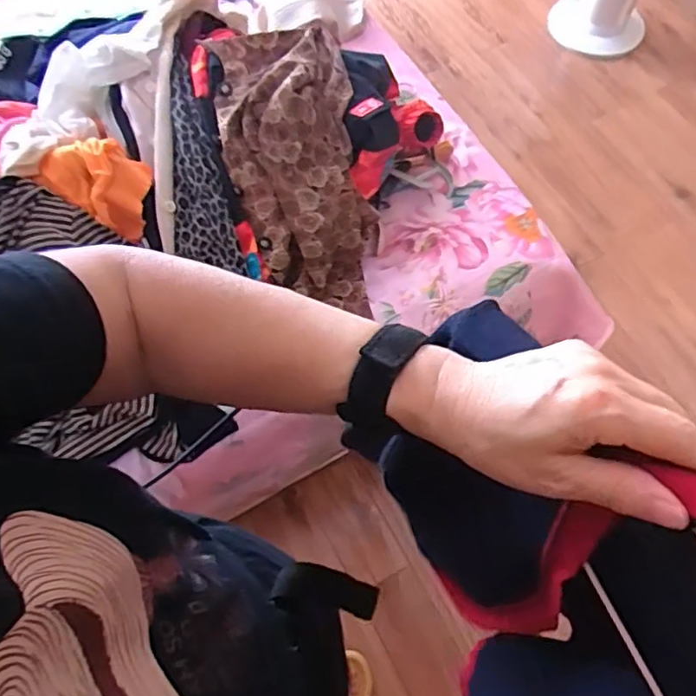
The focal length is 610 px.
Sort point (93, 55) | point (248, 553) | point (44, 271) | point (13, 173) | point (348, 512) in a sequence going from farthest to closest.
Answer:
point (348, 512), point (93, 55), point (13, 173), point (248, 553), point (44, 271)

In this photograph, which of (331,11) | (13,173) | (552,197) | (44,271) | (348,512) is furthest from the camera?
(552,197)

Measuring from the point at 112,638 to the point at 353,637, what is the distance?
42.23 inches

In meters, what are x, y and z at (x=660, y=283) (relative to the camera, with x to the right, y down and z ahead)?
(0.780, -0.161, 1.519)

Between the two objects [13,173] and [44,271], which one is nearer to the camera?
[44,271]

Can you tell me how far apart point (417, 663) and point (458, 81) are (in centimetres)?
151.4

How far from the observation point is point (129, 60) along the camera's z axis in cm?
90.2

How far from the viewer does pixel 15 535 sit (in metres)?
0.256

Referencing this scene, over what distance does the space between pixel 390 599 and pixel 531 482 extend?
106.9 centimetres

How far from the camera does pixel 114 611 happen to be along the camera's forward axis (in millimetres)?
279

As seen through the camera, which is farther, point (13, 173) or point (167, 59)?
point (167, 59)

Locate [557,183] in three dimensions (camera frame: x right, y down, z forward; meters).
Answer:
(0.569, -0.449, 1.660)

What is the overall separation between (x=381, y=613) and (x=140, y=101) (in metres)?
1.036

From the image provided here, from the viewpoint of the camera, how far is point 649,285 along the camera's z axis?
1.514 m

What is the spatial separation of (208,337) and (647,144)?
70.27 inches

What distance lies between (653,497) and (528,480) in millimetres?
51

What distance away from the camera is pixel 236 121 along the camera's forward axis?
0.859 metres

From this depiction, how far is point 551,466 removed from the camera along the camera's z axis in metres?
0.270

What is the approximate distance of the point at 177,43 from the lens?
0.943 m

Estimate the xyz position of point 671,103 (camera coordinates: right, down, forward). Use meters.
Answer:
(0.943, -0.713, 1.778)

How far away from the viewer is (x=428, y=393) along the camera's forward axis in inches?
11.64

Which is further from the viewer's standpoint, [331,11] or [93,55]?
[331,11]

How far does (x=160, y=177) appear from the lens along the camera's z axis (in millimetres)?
873
